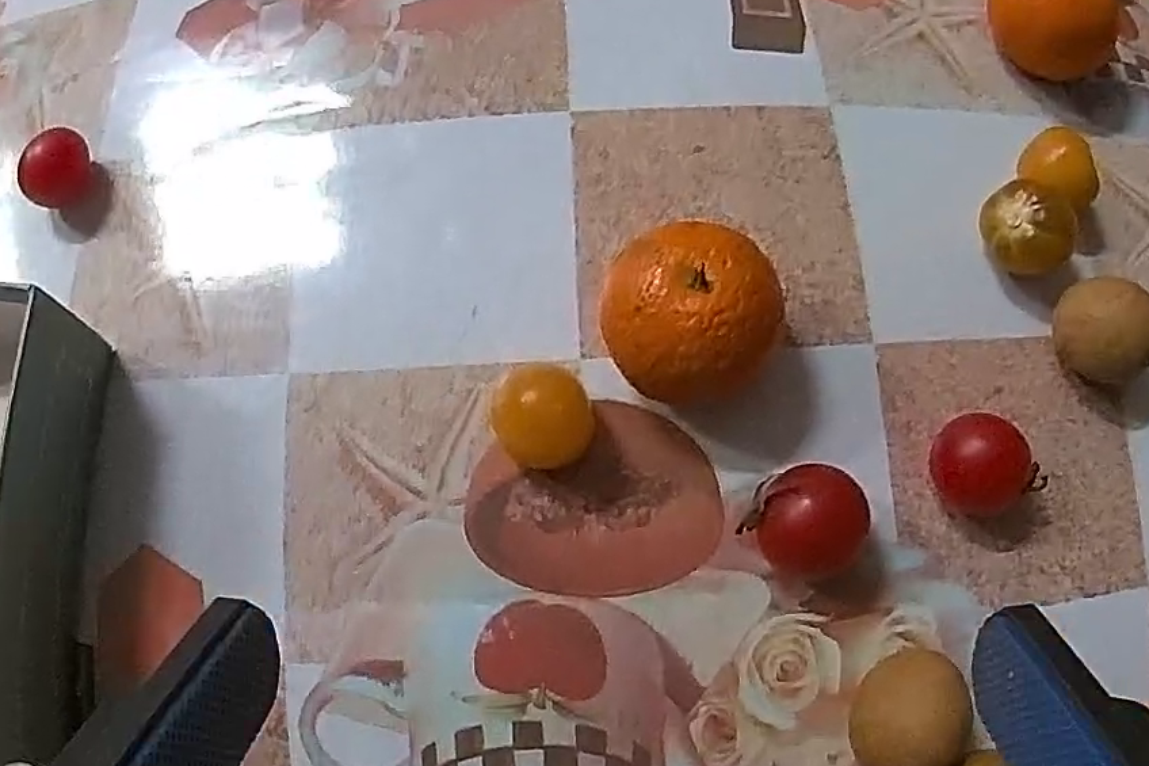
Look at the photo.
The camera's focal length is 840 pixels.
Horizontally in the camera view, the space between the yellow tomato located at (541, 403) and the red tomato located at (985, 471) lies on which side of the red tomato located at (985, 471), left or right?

Left.

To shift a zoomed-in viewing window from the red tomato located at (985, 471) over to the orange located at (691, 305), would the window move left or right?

Left.

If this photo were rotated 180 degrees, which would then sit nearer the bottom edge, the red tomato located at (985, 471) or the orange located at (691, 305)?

The orange.

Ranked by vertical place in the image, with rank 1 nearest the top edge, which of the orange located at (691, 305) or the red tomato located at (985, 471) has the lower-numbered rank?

The orange.

